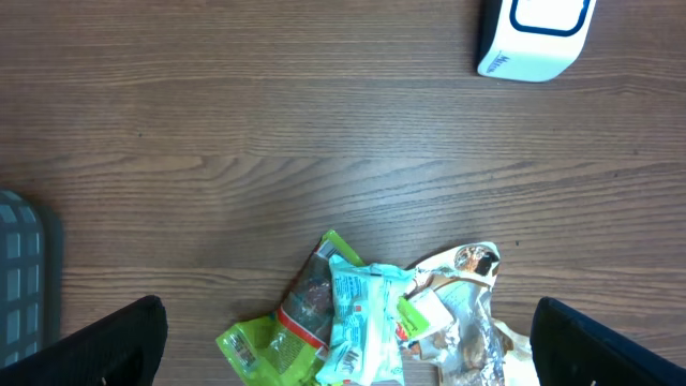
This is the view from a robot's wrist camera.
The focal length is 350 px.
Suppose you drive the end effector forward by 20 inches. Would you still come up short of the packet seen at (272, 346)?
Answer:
No.
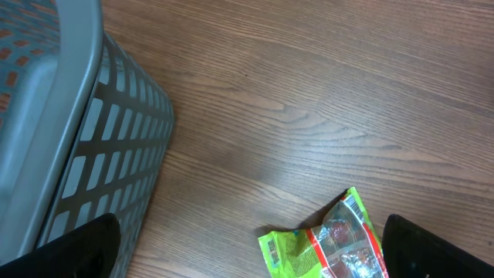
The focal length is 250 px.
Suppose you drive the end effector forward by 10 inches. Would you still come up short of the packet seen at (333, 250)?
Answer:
No.
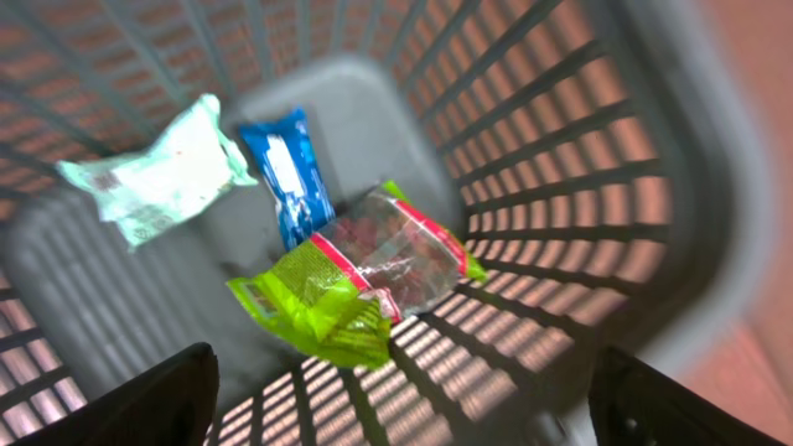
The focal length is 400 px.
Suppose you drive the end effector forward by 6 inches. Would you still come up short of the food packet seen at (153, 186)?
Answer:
Yes.
